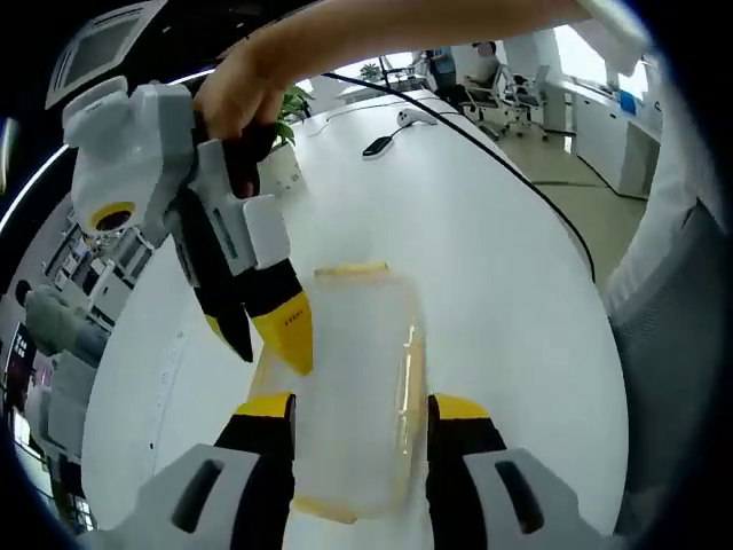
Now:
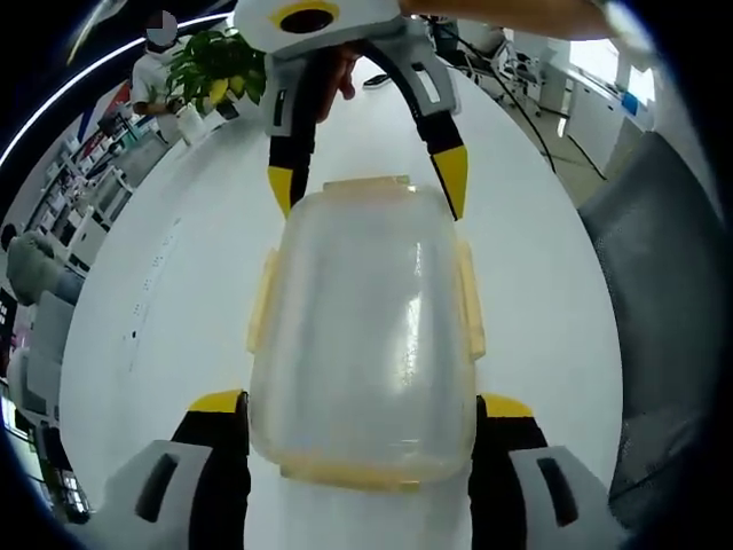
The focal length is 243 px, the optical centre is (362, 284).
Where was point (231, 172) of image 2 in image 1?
hidden
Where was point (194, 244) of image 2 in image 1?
[196, 374]
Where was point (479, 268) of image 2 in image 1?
hidden
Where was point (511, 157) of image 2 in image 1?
[536, 258]
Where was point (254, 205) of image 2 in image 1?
hidden
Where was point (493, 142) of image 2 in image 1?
[514, 236]
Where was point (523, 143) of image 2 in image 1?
[549, 226]
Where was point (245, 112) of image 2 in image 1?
hidden
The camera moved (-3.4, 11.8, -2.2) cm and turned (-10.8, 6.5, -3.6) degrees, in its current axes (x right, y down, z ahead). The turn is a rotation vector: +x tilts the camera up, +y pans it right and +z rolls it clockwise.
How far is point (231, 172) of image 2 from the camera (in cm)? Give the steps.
Match in image 1: hidden, so can't triangulate
Depth ≈ 36.0 cm
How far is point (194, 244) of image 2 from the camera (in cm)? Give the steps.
Match in image 1: (196, 374)
Lens distortion: too large to triangulate
Depth ≈ 28.0 cm
